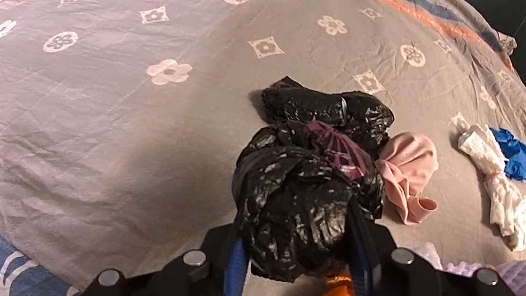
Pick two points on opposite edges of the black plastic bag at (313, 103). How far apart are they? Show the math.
True size ≈ 12.1 cm
Edges: (269, 87), (387, 132)
Size in the image = √((387 − 269)² + (132 − 87)²) = 126 px
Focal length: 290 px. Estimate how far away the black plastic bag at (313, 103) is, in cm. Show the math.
Depth = focal length × true size ÷ size in the image = 290 × 12.1 ÷ 126 = 27.8 cm
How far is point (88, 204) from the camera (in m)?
0.162
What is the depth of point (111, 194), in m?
0.176
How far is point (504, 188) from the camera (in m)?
0.279
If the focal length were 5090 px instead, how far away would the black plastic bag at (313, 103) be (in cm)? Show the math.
Depth = focal length × true size ÷ size in the image = 5090 × 12.1 ÷ 126 = 488.8 cm
